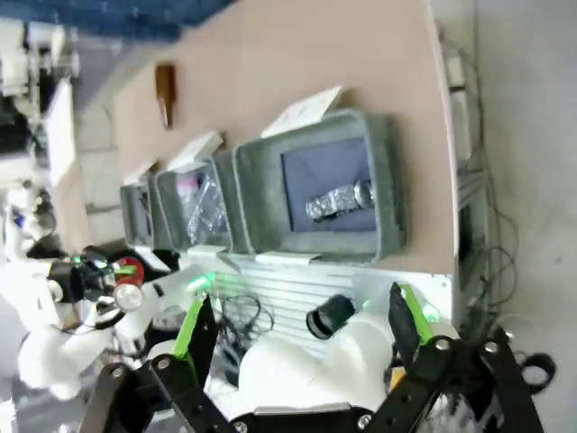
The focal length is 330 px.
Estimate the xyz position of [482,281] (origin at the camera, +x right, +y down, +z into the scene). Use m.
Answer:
(0.811, 0.244, 1.184)

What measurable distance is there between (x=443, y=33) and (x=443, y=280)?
1075 millimetres

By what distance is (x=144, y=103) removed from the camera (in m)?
0.991

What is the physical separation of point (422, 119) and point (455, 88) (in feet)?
2.843

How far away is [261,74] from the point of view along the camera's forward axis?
64.7cm

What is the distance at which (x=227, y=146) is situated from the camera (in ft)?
2.501

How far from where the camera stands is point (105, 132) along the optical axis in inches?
113.89

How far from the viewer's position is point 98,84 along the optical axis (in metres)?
3.132

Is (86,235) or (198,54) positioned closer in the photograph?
(198,54)

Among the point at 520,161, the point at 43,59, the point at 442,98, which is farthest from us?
the point at 43,59

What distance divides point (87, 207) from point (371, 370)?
2045 mm

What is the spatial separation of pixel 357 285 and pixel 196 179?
47.4 centimetres

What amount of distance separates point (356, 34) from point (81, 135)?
315.5cm

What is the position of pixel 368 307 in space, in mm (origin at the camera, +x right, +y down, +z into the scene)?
(177, 185, 694)

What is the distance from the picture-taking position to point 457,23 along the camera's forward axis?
3.410 feet

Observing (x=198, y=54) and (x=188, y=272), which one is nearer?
(x=198, y=54)

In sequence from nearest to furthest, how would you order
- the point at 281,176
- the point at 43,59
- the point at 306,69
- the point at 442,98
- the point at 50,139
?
the point at 442,98 → the point at 306,69 → the point at 281,176 → the point at 50,139 → the point at 43,59

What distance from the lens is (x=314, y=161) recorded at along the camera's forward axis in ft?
1.984

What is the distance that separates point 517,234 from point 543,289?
0.272 meters

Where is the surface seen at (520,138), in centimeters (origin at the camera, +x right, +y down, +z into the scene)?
(89.9, -32.8, 101.1)

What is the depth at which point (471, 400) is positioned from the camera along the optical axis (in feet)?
0.287

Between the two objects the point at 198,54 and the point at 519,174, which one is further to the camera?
the point at 519,174

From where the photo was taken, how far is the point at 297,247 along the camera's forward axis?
25.19 inches
